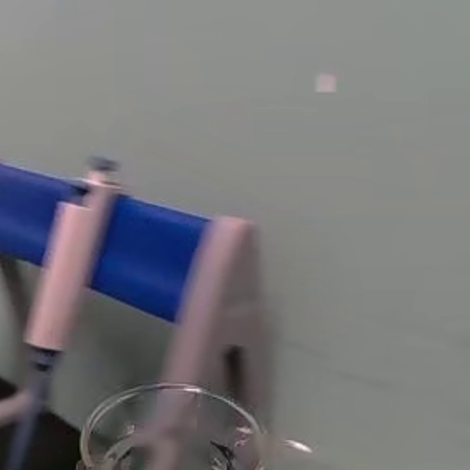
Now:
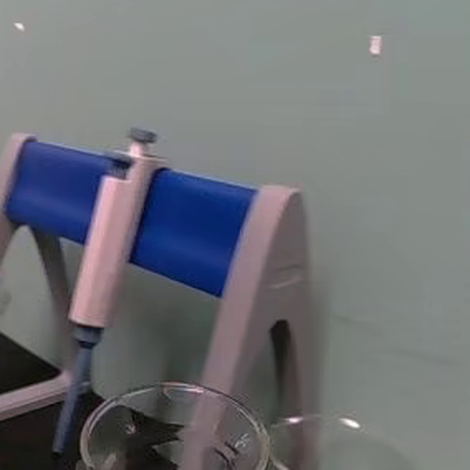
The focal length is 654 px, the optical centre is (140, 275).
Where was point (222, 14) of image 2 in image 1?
[182, 46]
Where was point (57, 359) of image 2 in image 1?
[16, 378]
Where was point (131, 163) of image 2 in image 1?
[89, 189]
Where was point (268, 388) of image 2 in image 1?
hidden
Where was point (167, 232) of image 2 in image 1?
[126, 258]
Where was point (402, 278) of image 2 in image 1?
[351, 307]
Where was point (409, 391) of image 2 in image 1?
[356, 415]
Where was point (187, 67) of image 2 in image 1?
[148, 95]
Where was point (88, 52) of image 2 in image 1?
[51, 76]
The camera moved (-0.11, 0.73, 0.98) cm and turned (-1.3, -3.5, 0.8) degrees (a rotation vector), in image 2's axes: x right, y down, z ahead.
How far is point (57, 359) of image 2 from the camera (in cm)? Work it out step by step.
Same point in image 1: (16, 378)
Lens distortion: small
Corrected for the turn = (16, 378) rotated by (1.3, 3.5, -0.8) degrees = (59, 363)
Disparity in y = 363 − 359 = 4 px, too small to triangulate
Estimated depth ≈ 75.3 cm
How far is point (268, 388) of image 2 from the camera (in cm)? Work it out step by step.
Same point in image 1: hidden, so can't triangulate
Estimated depth ≈ 51.4 cm
